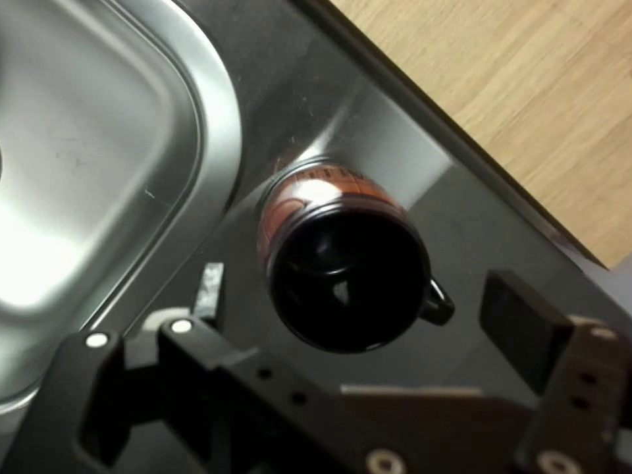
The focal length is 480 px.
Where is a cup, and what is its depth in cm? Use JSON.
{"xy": [349, 263], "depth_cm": 27.6}
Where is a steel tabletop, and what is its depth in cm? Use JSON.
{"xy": [474, 250], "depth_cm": 36.9}
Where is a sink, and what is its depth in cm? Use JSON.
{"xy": [79, 158], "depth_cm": 47.0}
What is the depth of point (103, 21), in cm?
42.0
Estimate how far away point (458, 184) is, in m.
0.352
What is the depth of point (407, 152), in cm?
34.2
